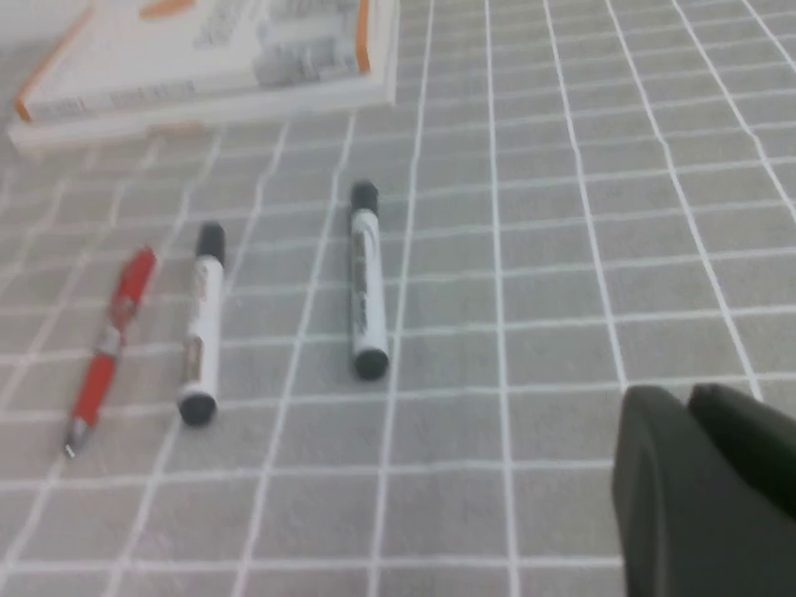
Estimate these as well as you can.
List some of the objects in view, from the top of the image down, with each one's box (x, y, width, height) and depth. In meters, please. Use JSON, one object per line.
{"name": "white box", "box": [7, 0, 392, 154], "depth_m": 0.522}
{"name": "white box", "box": [16, 0, 363, 122], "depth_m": 0.567}
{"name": "white and black marker", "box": [351, 182, 38, 199], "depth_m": 0.324}
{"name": "white and black marker", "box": [179, 223, 46, 204], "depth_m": 0.323}
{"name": "red pen", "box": [63, 248, 94, 210], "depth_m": 0.409}

